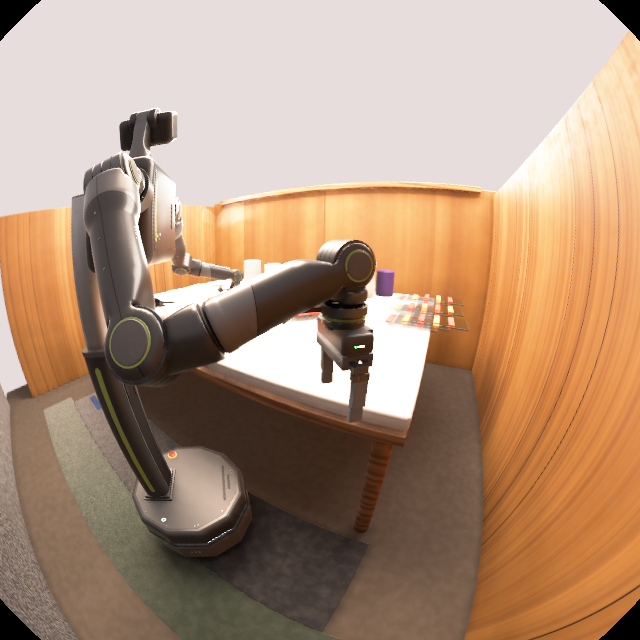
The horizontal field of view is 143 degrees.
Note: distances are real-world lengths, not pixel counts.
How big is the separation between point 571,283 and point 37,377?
3.864 metres

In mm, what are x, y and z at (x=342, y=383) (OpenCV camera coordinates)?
(72, 202, 796)

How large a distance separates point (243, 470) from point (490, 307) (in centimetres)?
228.0

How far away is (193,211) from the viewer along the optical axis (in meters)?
3.000

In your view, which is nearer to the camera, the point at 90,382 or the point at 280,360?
the point at 280,360

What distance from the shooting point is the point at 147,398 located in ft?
5.839

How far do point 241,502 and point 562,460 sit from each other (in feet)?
3.756

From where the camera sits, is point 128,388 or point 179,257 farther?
point 179,257

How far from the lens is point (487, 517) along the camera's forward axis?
2.540 ft

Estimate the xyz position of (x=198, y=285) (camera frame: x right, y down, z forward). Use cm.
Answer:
(-118.7, -33.7, 229.3)

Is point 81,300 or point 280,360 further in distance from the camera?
point 280,360

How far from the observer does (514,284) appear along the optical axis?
127.8cm

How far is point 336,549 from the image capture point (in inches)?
30.80

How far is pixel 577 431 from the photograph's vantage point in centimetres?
40.7

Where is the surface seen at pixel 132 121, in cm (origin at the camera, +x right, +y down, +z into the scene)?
(-52.1, -55.1, 41.8)

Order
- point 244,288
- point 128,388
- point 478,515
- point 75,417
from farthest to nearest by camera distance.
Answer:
point 75,417 → point 478,515 → point 128,388 → point 244,288

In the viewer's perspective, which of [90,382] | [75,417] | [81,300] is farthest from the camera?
[90,382]

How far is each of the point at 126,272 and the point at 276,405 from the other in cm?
64.5

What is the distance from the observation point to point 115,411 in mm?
578

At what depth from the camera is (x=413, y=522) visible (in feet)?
2.950

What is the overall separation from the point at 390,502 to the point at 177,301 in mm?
2079

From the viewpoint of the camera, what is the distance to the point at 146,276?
0.288 metres

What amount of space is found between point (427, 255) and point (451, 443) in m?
1.723
